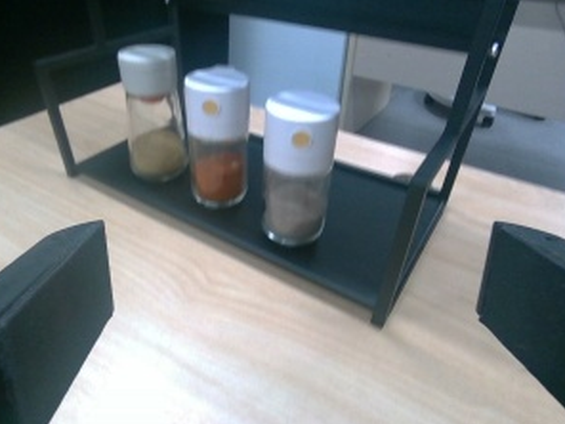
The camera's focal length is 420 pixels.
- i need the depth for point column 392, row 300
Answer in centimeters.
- Around 31.5 centimeters.
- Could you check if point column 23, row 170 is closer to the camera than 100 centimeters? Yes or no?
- Yes
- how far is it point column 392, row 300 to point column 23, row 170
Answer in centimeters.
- Around 45.2 centimeters.
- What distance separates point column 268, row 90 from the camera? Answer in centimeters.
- Roughly 208.1 centimeters from the viewpoint.
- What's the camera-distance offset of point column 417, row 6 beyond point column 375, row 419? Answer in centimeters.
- 11.0 centimeters farther.
